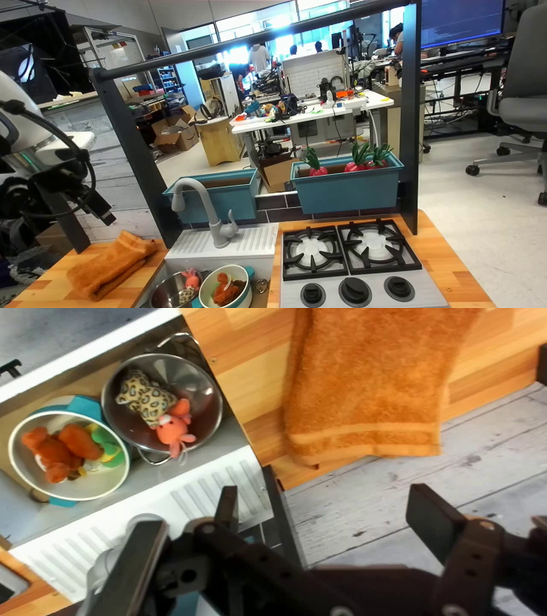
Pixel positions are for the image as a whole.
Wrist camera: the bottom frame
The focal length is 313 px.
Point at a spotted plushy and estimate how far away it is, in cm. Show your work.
Location: (147, 397)
Edge pixels: (135, 412), (157, 382)
Span in pixels = √((157 − 135)² + (412 − 382)²) = 37 px
True span ≈ 4.5 cm
Distance from the camera = focal length × true span ÷ span in pixels = 313 × 4.5 ÷ 37 = 38.1 cm
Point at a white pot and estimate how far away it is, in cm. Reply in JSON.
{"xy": [100, 481], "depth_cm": 40.8}
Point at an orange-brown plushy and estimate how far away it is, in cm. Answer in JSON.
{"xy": [56, 451], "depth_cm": 34.8}
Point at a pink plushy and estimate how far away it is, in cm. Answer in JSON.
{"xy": [172, 431], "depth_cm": 38.4}
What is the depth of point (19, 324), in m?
0.740
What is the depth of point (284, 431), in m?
0.350
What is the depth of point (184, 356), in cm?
33.9
